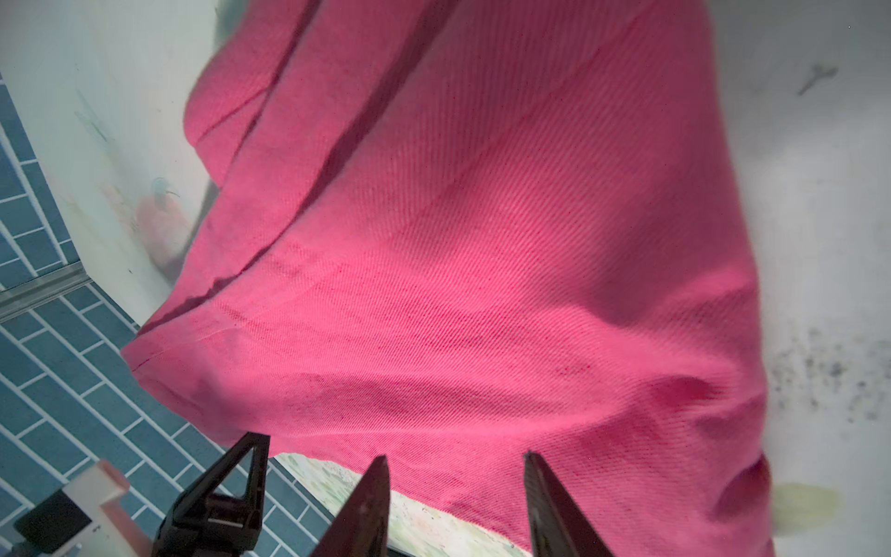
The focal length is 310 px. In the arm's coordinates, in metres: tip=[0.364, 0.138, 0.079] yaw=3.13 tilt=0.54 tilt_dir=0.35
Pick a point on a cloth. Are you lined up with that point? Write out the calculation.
Cloth: pixel (468, 283)
Spot straight below the gripper: (505, 351)
Offset right in the image: about -0.017 m
Offset up in the image: about 0.028 m
Image right, in the arm's axes = (cos(yaw), sin(yaw)) = (cos(3.13), sin(3.13)) = (-1.000, 0.012)
Image up, in the arm's axes = (-sin(yaw), cos(yaw)) = (-0.012, -1.000)
Move = offset right * image right + offset up * image up = -0.017 * (-1.000, 0.012) + 0.028 * (-0.012, -1.000) = (0.017, -0.028) m
Goal = tip + move = (0.364, 0.138) + (0.017, -0.028) = (0.381, 0.110) m
Length of the move = sqrt(0.017^2 + (-0.028)^2) = 0.033 m
Lined up (within 0.02 m)? 0.033 >= 0.02, so no
